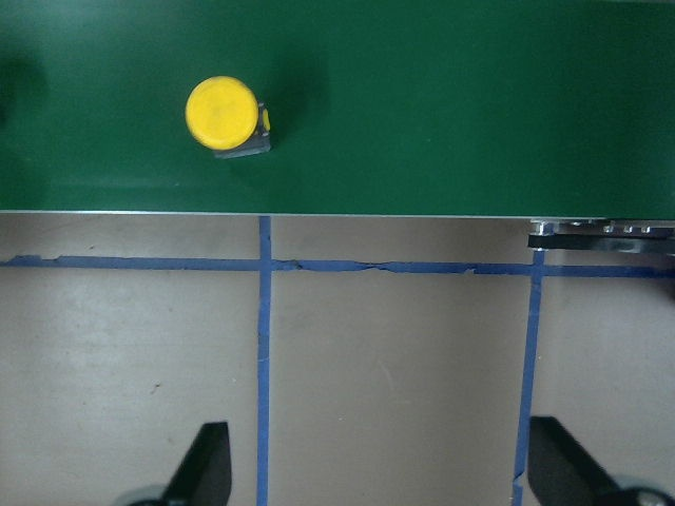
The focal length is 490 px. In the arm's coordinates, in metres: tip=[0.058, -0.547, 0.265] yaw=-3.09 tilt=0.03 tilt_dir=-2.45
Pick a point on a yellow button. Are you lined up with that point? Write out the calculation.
Yellow button: pixel (222, 110)
Going straight down, the gripper lands at: (347, 297)
Offset right in the picture ≈ -0.073 m
Offset up in the picture ≈ 0.132 m
Picture right, in the arm's axes = (cos(yaw), sin(yaw)) = (cos(-3.09), sin(-3.09)) = (-0.999, -0.052)
Picture up, in the arm's axes = (-sin(yaw), cos(yaw)) = (0.052, -0.999)
Move = offset right * picture right + offset up * picture up = -0.073 * (-0.999, -0.052) + 0.132 * (0.052, -0.999) = (0.080, -0.128) m
New position = tip + move = (0.058, -0.547) + (0.080, -0.128) = (0.138, -0.675) m
Distance to move = sqrt(0.080^2 + (-0.128)^2) = 0.151 m
Lined up (within 0.02 m)? 0.151 >= 0.02, so no
